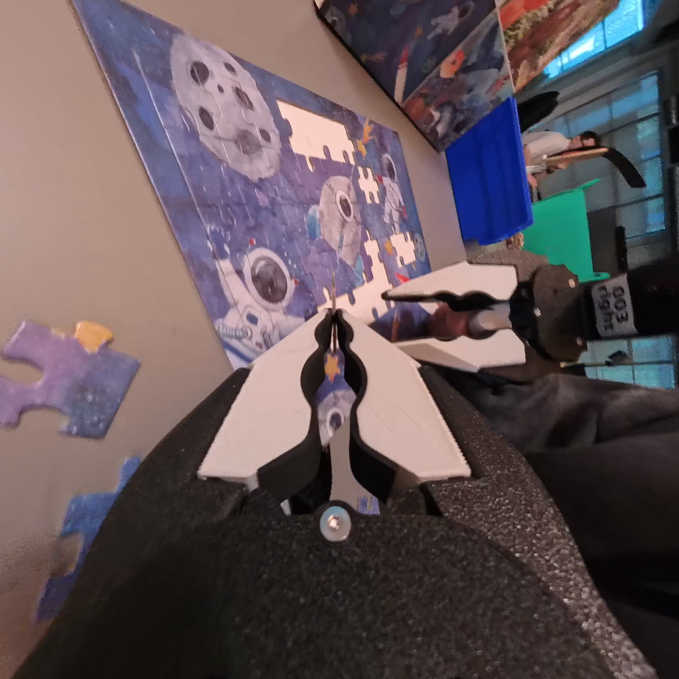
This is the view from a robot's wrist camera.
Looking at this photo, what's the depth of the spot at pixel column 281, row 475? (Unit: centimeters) 6.7 centimeters
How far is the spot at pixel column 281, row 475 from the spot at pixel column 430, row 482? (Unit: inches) 1.3 inches
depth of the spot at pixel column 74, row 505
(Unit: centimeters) 8.6 centimeters
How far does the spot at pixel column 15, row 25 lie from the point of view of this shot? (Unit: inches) 3.4 inches
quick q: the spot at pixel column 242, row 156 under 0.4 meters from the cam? yes
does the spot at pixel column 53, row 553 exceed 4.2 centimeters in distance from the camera yes
